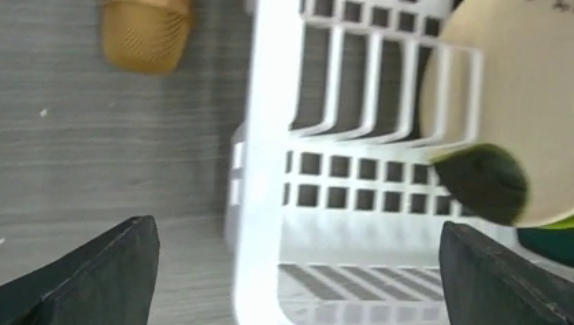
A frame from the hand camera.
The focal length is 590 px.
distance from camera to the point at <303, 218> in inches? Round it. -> 15
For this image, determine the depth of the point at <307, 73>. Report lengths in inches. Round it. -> 13
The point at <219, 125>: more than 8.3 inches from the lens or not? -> Yes
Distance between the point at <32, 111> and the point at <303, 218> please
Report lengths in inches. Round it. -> 7
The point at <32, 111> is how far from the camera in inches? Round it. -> 13
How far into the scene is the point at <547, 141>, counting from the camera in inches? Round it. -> 13
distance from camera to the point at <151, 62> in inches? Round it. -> 13
